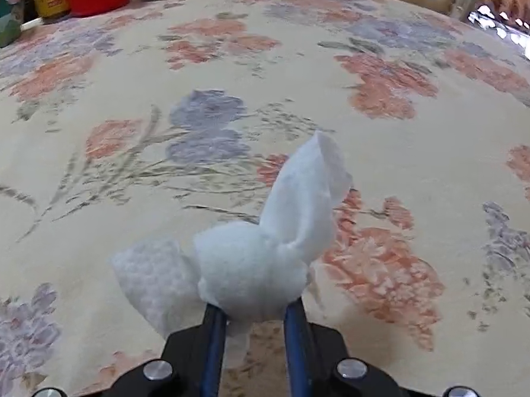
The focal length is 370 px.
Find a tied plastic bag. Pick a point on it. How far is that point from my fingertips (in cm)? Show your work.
Where the fingertips would meet: pixel (259, 311), depth ≈ 12.9 cm
Tied plastic bag: pixel (251, 269), depth ≈ 10.6 cm
Forward = object depth − fingertip depth = 10.6 − 12.9 = -2.3 cm
Right of the fingertips ≈ -0.3 cm
Down from the fingertips ≈ -1.9 cm
Total distance = √(forward² + right² + down²) = √((-2.3)² + (-0.3)² + (-1.9)²) = 3.0 cm
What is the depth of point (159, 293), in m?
0.11
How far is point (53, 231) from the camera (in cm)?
19.8
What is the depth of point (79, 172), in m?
0.24
